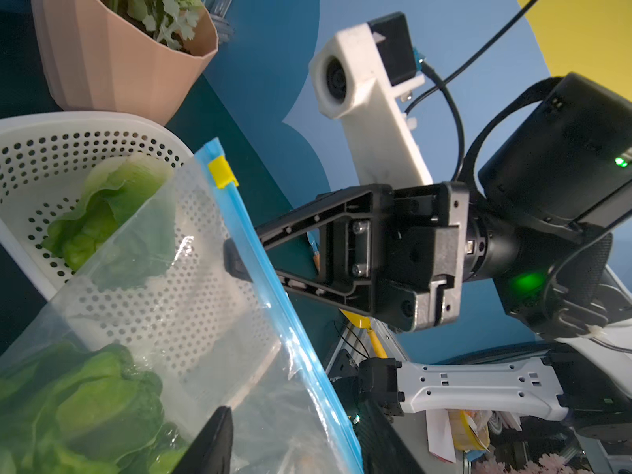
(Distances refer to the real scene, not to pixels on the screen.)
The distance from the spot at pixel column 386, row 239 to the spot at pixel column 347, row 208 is 1.1 inches.
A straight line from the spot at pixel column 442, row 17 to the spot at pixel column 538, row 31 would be 5.5 inches long.
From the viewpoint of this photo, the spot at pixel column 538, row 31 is 17.7 inches away.
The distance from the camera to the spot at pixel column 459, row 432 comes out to 28.9 inches.
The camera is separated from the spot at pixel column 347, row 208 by 6.0 inches.
